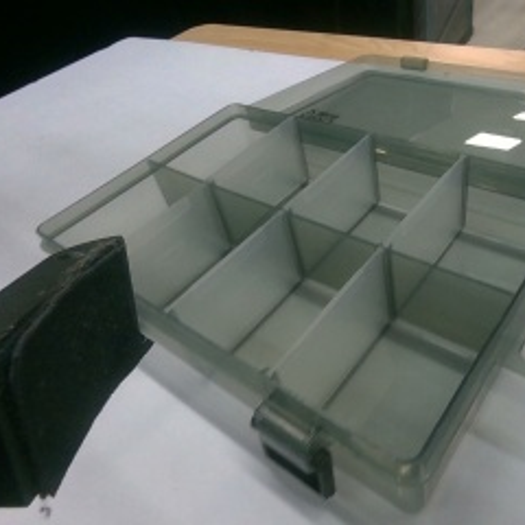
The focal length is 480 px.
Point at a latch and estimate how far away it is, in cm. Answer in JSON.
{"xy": [294, 445], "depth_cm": 13.5}
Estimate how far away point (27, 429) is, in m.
0.058
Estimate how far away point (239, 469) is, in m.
0.162
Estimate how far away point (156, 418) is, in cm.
18.2
